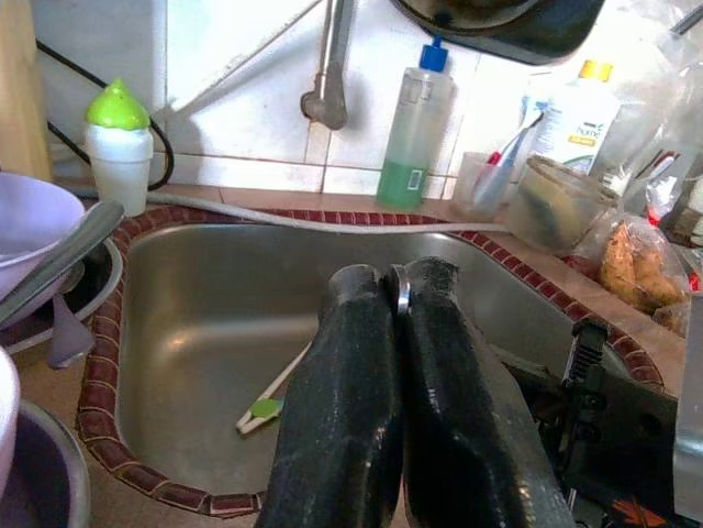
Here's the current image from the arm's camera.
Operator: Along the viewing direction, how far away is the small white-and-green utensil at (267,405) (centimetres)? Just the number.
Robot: 43.0
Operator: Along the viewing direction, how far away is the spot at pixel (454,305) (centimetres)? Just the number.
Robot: 7.6
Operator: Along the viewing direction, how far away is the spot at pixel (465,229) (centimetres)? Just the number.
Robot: 55.1
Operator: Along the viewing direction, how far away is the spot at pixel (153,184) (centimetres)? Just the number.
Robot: 46.4
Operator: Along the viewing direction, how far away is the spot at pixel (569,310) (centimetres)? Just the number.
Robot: 43.2
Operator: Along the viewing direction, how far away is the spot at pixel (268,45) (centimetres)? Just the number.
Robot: 47.0
